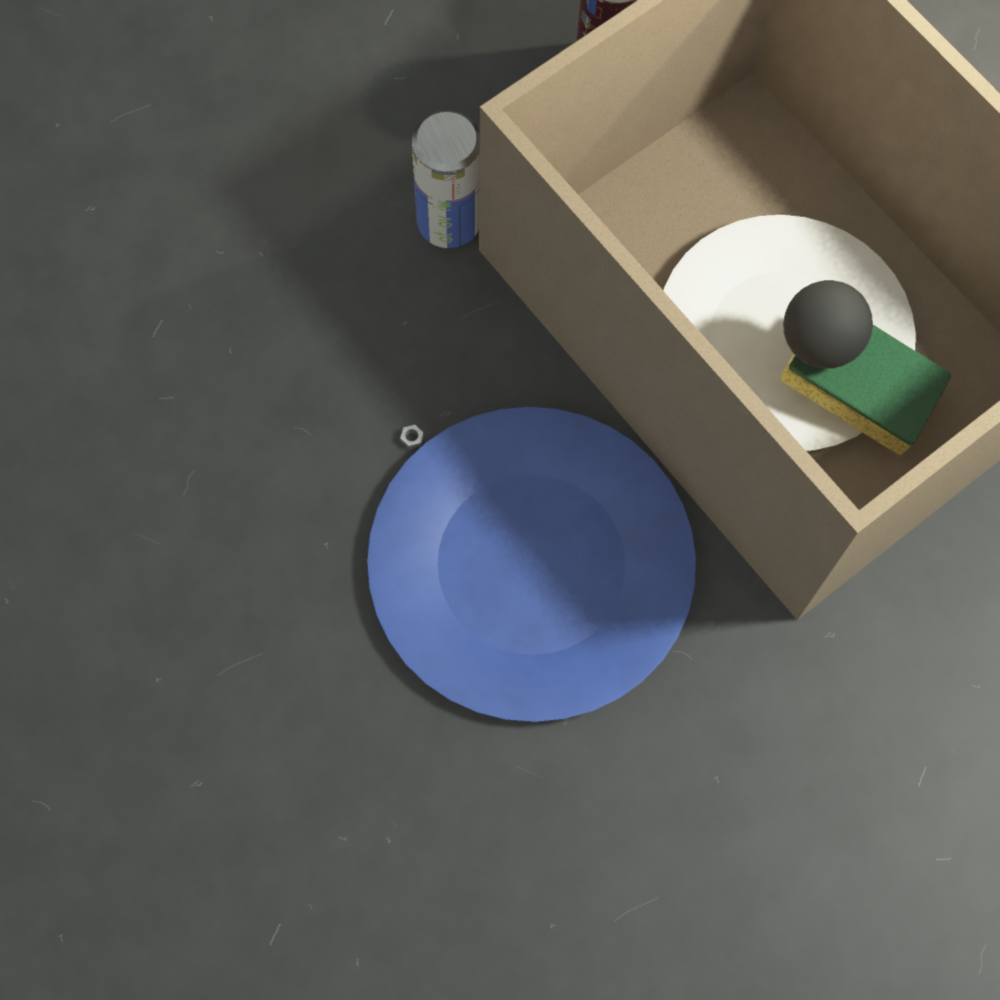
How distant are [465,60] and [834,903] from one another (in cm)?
76.1

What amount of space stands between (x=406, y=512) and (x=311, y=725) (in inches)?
7.06

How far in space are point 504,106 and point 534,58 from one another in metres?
0.29

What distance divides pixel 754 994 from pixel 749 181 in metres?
0.66

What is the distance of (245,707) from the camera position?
1.30m

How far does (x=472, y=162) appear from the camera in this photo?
4.276 feet

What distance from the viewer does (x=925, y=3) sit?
1507mm

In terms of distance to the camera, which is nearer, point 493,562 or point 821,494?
point 821,494

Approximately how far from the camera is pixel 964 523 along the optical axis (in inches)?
53.20

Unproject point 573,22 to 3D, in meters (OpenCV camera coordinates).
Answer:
(0.064, -0.415, 1.495)

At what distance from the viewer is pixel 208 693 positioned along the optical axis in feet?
4.26

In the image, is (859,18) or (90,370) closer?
(859,18)

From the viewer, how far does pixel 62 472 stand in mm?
1354

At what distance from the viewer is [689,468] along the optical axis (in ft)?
4.32

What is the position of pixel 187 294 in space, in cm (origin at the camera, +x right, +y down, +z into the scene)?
(-25.6, -16.8, 140.5)

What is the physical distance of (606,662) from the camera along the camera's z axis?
4.264 ft
